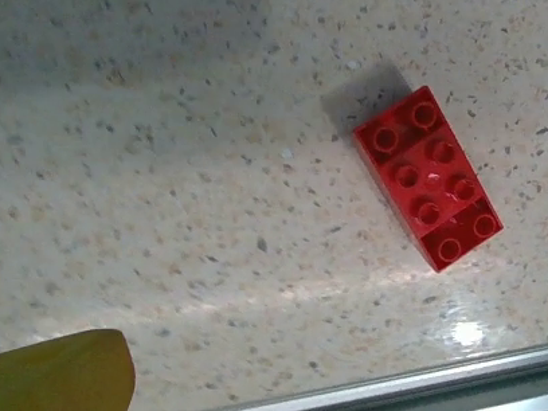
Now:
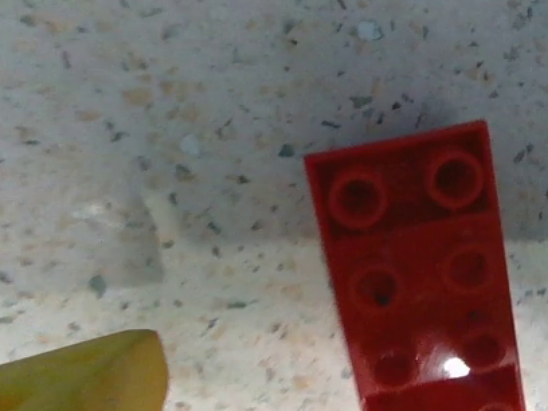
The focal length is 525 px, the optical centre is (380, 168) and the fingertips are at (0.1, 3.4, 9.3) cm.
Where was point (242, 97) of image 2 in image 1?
[304, 118]
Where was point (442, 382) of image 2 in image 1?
[453, 213]
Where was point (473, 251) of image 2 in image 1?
[443, 145]
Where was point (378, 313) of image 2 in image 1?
[412, 189]
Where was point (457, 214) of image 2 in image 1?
[430, 130]
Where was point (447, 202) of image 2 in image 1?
[423, 125]
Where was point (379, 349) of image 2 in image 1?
[419, 206]
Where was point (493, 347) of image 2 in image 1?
[470, 189]
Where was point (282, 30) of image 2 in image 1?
[313, 78]
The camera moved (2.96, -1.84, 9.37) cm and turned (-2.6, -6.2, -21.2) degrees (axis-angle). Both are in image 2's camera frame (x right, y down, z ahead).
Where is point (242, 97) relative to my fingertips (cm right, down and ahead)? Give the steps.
In image 1: (304, 118)
Lens distortion: small
Corrected for the turn = (304, 118) rotated by (2.6, 6.2, 21.2) degrees = (387, 81)
Shift in x = 387 − 242 = 145 px
Pixels from centre = 387 − 380 = 7 px
Depth = (focal length × move right − pixels from centre × move ahead) ÷ shift = (525 × 2.96 − 7 × 9.37) ÷ 145 = (1554 − 65.59) ÷ 145 = 1488.41 ÷ 145 = 10.3 cm
Right of the camera = (x − centre x) × depth ÷ focal length = (242 − 380) × 10.3 ÷ 525 = -2.7 cm
Down from the camera = (y − centre y) × depth ÷ focal length = (97 − 168) × 10.3 ÷ 525 = -1.4 cm
From the fingertips = (right, down, depth) − fingertips = (-2.7, -1.4, 10.3) − (0.1, 3.4, 9.3) = (-2.8, -4.8, 1.0) cm
If I closed now, would that point be between the fingertips? no
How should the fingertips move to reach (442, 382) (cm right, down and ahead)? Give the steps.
In image 1: (453, 213)
Lens distortion: small
Corrected for the turn = (453, 213) rotated by (2.6, 6.2, 21.2) degrees = (493, 224)
Shift in y = 224 − 382 = -158 px
Pixels from centre = 224 − 168 = 56 px
Depth = (focal length × move down − pixels from centre × move ahead) ÷ shift = (525 × (-1.84) − 56 × 9.37) ÷ (-158) = (-966 − 524.72) ÷ (-158) = -1490.72 ÷ (-158) = 9.4 cm
Right of the camera = (x − centre x) × depth ÷ focal length = (442 − 380) × 9.4 ÷ 525 = 1.1 cm
Down from the camera = (y − centre y) × depth ÷ focal length = (382 − 168) × 9.4 ÷ 525 = 3.8 cm
From the fingertips = (right, down, depth) − fingertips = (1.1, 3.8, 9.4) − (0.1, 3.4, 9.3) = (1.0, 0.4, 0.1) cm
If I closed now, would that point be between the fingertips? yes
